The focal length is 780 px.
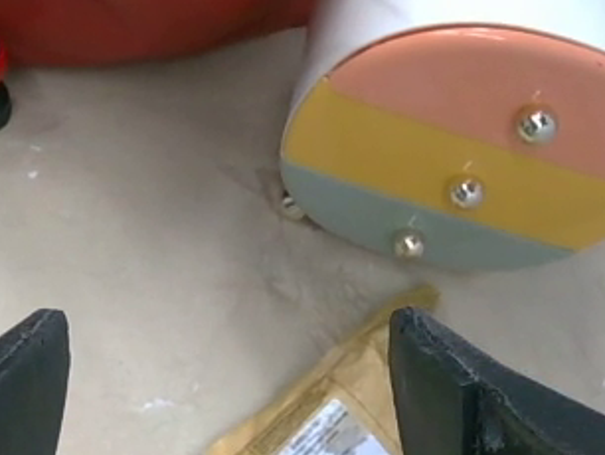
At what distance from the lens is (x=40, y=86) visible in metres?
0.580

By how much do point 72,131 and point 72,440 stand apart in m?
0.228

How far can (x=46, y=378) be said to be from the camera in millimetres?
128

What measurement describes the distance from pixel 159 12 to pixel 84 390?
248mm

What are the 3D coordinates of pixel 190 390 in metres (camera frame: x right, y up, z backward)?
(-0.076, -0.110, -0.518)

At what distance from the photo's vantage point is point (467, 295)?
0.623 meters

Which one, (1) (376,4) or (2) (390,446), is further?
(2) (390,446)

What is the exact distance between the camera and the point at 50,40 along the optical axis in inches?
20.71

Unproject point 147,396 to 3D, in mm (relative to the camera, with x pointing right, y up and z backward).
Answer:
(-103, -112, -507)

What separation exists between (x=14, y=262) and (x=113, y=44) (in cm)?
16.5

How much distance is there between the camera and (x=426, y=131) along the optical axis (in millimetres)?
456

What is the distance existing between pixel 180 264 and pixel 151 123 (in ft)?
0.389

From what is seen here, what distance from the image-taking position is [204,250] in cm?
56.6

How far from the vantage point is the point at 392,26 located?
1.359ft

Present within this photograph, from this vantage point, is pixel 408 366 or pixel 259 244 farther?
pixel 259 244

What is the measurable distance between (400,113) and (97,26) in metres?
0.212

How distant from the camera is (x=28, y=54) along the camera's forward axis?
544 millimetres

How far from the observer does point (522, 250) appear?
553mm

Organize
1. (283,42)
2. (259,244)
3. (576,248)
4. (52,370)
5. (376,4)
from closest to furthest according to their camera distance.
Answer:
1. (52,370)
2. (376,4)
3. (576,248)
4. (259,244)
5. (283,42)

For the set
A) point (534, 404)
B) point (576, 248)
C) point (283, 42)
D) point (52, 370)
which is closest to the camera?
point (534, 404)

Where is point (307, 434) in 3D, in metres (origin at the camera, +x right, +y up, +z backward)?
(0.002, -0.130, -0.490)

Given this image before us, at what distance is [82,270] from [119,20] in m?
0.170

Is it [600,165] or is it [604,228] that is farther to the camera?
[604,228]
